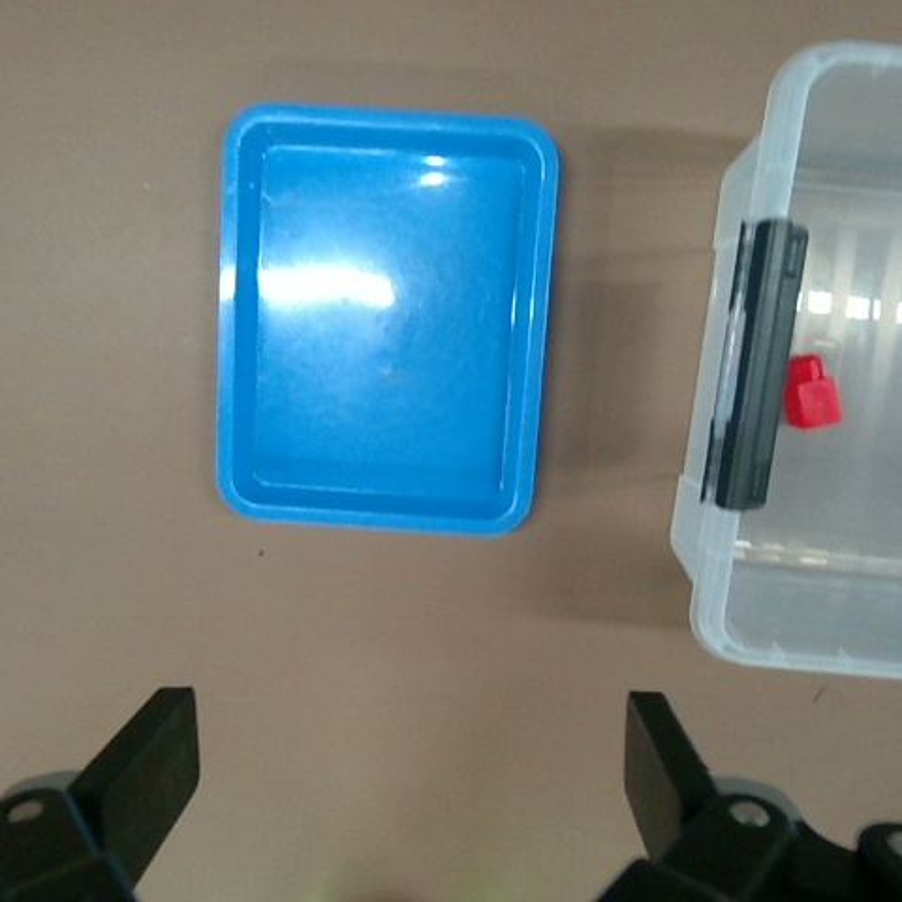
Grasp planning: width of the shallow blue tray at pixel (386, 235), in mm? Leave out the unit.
262

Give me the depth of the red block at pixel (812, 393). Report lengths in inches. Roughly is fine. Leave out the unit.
23

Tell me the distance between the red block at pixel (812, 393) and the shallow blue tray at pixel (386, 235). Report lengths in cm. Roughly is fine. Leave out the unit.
37

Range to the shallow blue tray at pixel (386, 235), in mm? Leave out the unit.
603

